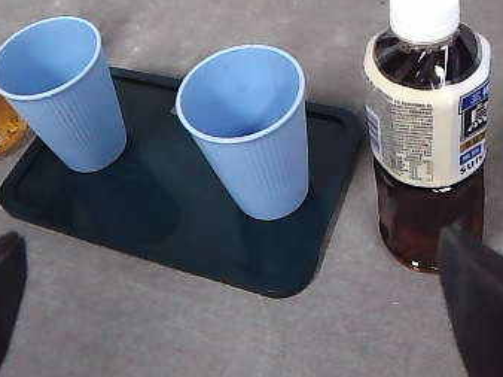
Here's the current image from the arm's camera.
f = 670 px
Side offset from my fingertips to the bottle seen at x=426, y=66? Give it in inches. Digits only. Use signs: + is left. Answer: -3.5
Project the fingertip-to-tray seen at x=158, y=207 vector onto the approach axis: how long is it? Give it in inches. Digits only. Answer: 13.0
Horizontal alignment with the tray seen at x=158, y=207 requires moving which way, left or right? Answer: left
